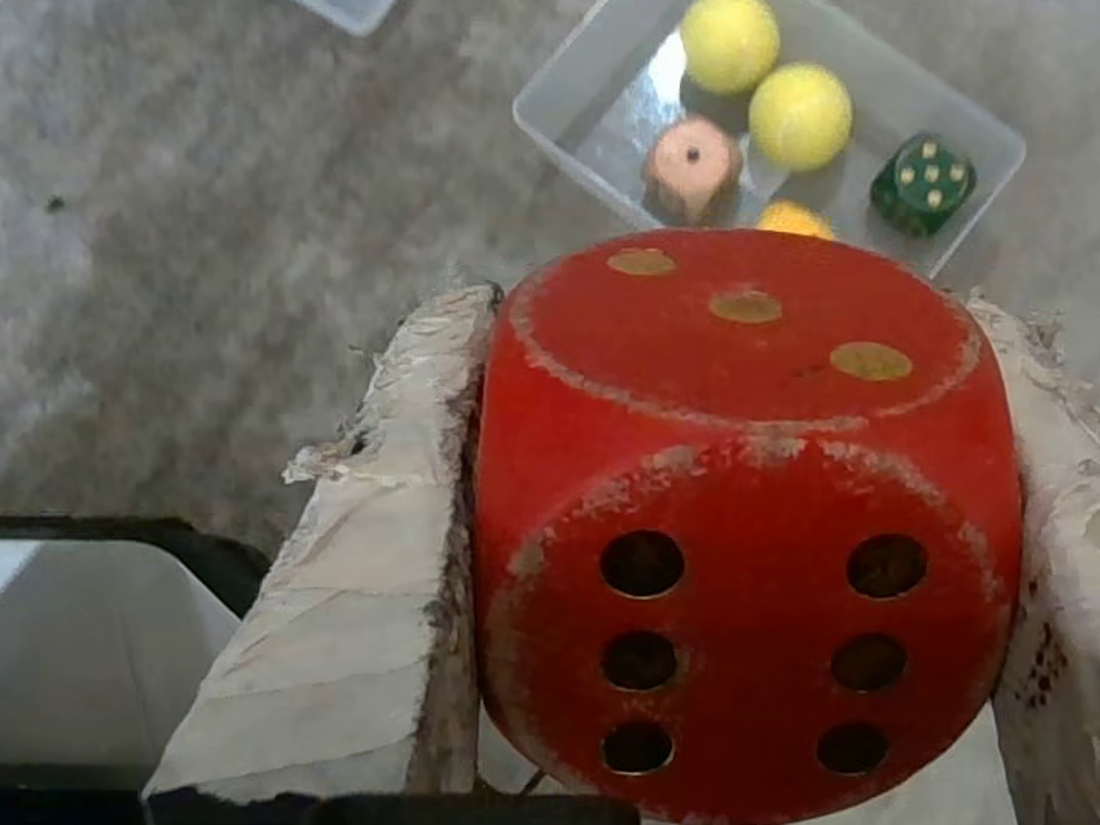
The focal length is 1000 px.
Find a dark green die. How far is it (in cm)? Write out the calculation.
Pixel: (924, 181)
Edge pixels: (891, 223), (953, 149)
Span in the image = √((953 - 891)² + (223 - 149)²) = 97 px
Real span ≈ 5.8 cm
Distance from the camera = focal length · real span / span in the image = 1000 · 5.8 / 97 = 59.8 cm
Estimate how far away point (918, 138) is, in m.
0.617
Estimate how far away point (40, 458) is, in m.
0.669
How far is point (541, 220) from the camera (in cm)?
67.3
